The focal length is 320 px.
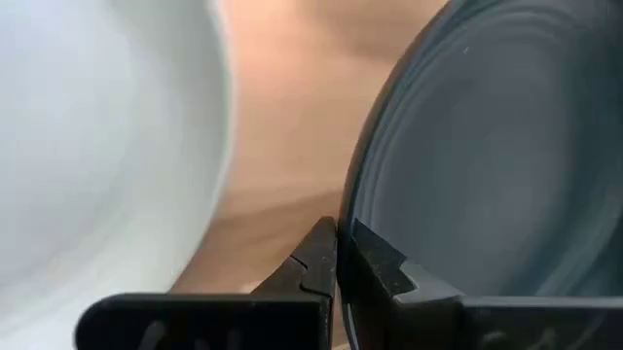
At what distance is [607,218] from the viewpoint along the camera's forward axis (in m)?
0.164

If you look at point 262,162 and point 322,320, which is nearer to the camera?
point 322,320

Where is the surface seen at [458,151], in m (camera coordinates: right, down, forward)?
(0.058, -0.011, 0.125)

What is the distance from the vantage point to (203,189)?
0.138 metres

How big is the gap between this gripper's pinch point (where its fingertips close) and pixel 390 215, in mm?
22

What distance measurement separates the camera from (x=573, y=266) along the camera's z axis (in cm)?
16.4

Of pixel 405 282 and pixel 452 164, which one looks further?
pixel 452 164

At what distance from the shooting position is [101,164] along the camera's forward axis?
0.120m

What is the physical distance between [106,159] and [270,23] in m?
0.093

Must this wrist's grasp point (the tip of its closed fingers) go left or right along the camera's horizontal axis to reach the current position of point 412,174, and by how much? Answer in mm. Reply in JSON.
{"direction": "right", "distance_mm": 27}

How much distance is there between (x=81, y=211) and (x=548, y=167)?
0.202 meters

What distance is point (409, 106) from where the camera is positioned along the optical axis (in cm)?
11.0

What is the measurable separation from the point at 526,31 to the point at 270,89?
0.352 feet

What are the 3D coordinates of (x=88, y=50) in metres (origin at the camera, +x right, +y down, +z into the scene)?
(-0.084, -0.048, 0.116)

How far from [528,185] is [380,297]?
120 millimetres

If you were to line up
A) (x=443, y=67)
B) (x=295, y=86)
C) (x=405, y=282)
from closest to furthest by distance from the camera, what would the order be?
(x=405, y=282) → (x=443, y=67) → (x=295, y=86)

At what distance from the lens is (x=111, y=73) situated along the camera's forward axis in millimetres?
120

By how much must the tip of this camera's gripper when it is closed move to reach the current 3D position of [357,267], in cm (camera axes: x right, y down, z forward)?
(0.1, 0.4, -3.0)

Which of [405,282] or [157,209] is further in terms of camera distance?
[157,209]

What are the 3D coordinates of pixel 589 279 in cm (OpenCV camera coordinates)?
(14.5, 5.4, 16.4)

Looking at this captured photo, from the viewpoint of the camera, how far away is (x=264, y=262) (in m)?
0.154

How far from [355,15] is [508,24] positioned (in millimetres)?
81

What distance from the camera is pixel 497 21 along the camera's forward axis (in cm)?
11.2

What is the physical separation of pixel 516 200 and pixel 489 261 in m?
0.031

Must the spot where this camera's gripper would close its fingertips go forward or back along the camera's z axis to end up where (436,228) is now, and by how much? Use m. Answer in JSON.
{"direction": "forward", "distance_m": 0.020}

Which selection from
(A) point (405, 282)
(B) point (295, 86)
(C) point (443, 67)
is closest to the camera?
(A) point (405, 282)

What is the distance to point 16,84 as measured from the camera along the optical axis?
0.107 m
